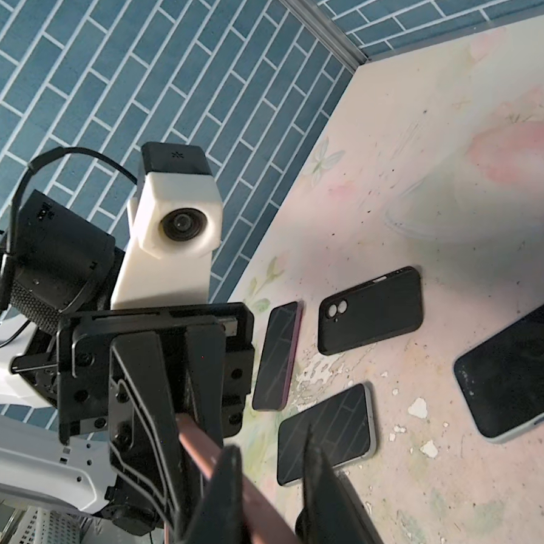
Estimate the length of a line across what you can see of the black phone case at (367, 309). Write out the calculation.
Physical size ≈ 7.4 cm
Endpoints: (360, 284), (377, 341)
Size in the image = sqrt((377 - 360)^2 + (341 - 284)^2) = 59 px
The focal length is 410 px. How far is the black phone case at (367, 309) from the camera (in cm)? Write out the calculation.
Distance = focal length * physical size / size in the image = 410 * 7.4 / 59 = 51.4 cm
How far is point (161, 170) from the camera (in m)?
0.168
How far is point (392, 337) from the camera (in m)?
0.458
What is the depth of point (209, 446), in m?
0.140
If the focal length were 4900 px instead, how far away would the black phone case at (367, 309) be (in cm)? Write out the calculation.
Distance = focal length * physical size / size in the image = 4900 * 7.4 / 59 = 614.6 cm
